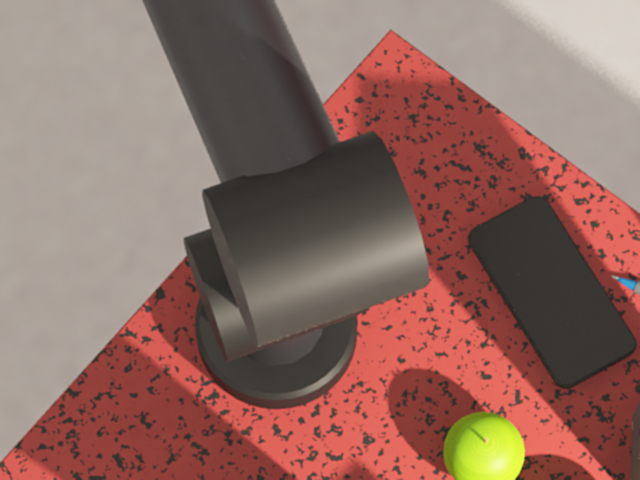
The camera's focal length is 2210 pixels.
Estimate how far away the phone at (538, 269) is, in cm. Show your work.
Actual size ≈ 15.5 cm
Opposite edges: (503, 212), (601, 371)
Size in the image = √((601 − 503)² + (371 − 212)²) = 187 px
Depth = focal length × actual size ÷ size in the image = 2210 × 15.5 ÷ 187 = 183.2 cm
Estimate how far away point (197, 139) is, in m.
2.824
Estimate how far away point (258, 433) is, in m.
1.761
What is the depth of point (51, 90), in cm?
284.9
